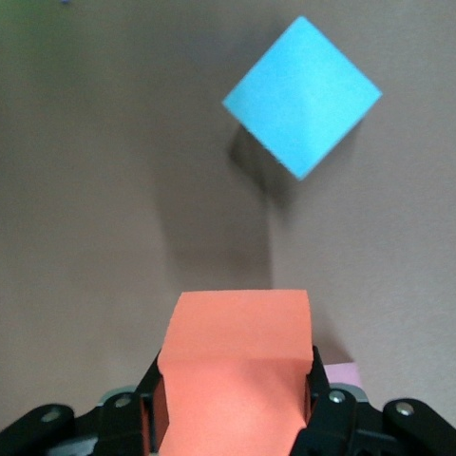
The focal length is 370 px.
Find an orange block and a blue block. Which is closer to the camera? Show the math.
Orange block: pixel (235, 360), depth ≈ 12.9 cm
Blue block: pixel (304, 95), depth ≈ 19.3 cm
Comparison: 12.9 < 19.3
Closer to the camera: orange block
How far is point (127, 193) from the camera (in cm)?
27.1
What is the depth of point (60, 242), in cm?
28.1
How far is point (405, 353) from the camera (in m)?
0.258
